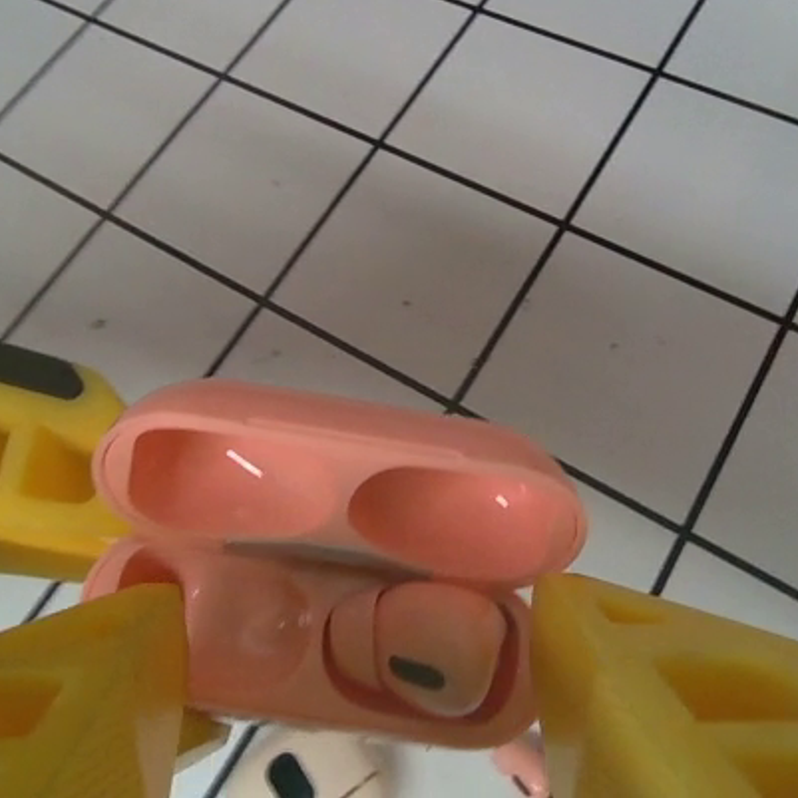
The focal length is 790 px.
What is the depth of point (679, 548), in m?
0.292
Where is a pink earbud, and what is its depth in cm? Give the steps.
Location: (420, 639)
Opposite edges: (330, 618), (498, 666)
Apparent span = √((498 - 330)² + (666 - 618)²) = 175 px
Actual span ≈ 2.2 cm
Depth = focal length × actual span / apparent span = 790 × 2.2 / 175 = 9.9 cm
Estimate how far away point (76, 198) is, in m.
0.404
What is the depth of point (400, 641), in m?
0.096
